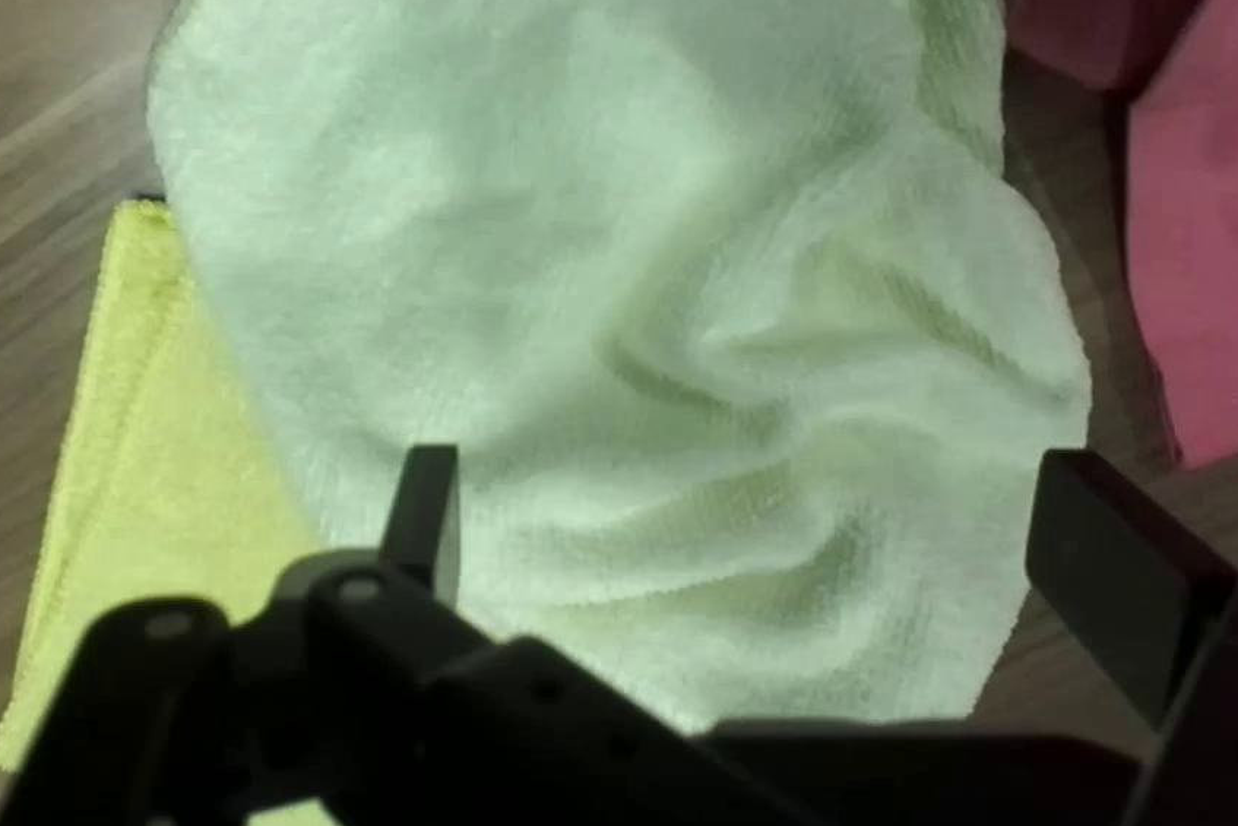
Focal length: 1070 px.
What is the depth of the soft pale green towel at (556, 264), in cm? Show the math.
Actual span ≈ 17.7 cm
Edge pixels: (193, 264), (1054, 264)
Span in pixels = 1054 - 193 = 861 px
Distance from the camera = focal length × actual span / span in pixels = 1070 × 17.7 / 861 = 22.0 cm
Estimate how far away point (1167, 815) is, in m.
0.075
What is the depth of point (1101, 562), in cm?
14.1
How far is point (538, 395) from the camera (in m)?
0.203
